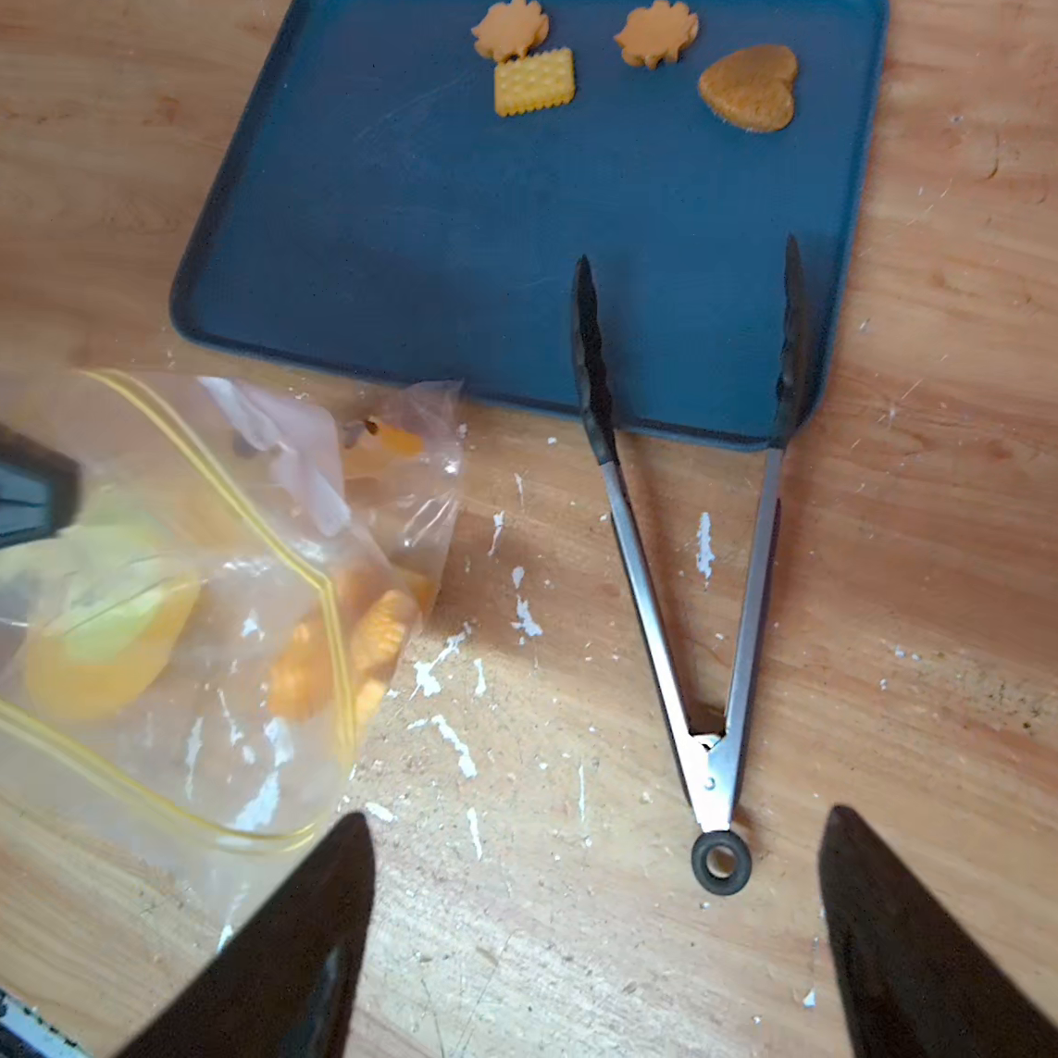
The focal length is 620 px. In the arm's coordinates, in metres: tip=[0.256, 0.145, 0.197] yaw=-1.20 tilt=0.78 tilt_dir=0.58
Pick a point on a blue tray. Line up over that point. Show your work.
Blue tray: at (451, 236)
Where the gripper would land: (685, 752)
Offset right in the image ≈ -0.127 m
Offset up in the image ≈ 0.254 m
Image right, in the arm's axes = (cos(yaw), sin(yaw)) = (cos(-1.20), sin(-1.20)) = (0.362, -0.932)
Image up, in the arm's axes = (-sin(yaw), cos(yaw)) = (0.932, 0.362)
Move = offset right × image right + offset up × image up = -0.127 × (0.362, -0.932) + 0.254 × (0.932, 0.362) = (0.191, 0.210) m
Target = tip + move = (0.256, 0.145) + (0.191, 0.210) = (0.447, 0.355) m
Distance to move = √(0.191² + 0.210²) = 0.284 m
Lined up already (within 0.02 m)? 0.284 ≥ 0.02, so no
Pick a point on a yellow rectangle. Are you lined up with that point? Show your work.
Yellow rectangle: at (535, 80)
Where the gripper would land: (685, 752)
Offset right in the image ≈ -0.076 m
Offset up in the image ≈ 0.339 m
Image right, in the arm's axes = (cos(yaw), sin(yaw)) = (cos(-1.20), sin(-1.20)) = (0.362, -0.932)
Image up, in the arm's axes = (-sin(yaw), cos(yaw)) = (0.932, 0.362)
Move = offset right × image right + offset up × image up = -0.076 × (0.362, -0.932) + 0.339 × (0.932, 0.362) = (0.288, 0.194) m
Target = tip + move = (0.256, 0.145) + (0.288, 0.194) = (0.544, 0.339) m
Distance to move = √(0.288² + 0.194²) = 0.347 m
Lined up (within 0.02 m)? 0.347 ≥ 0.02, so no
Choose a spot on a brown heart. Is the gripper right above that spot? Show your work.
Brown heart: at (751, 89)
Where the gripper would land: (685, 752)
Offset right in the image ≈ 0.045 m
Offset up in the image ≈ 0.306 m
Image right, in the arm's axes = (cos(yaw), sin(yaw)) = (cos(-1.20), sin(-1.20)) = (0.362, -0.932)
Image up, in the arm's axes = (-sin(yaw), cos(yaw)) = (0.932, 0.362)
Move = offset right × image right + offset up × image up = 0.045 × (0.362, -0.932) + 0.306 × (0.932, 0.362) = (0.301, 0.069) m
Target = tip + move = (0.256, 0.145) + (0.301, 0.069) = (0.557, 0.214) m
Distance to move = √(0.301² + 0.069²) = 0.309 m
Lined up (within 0.02 m)? 0.309 ≥ 0.02, so no
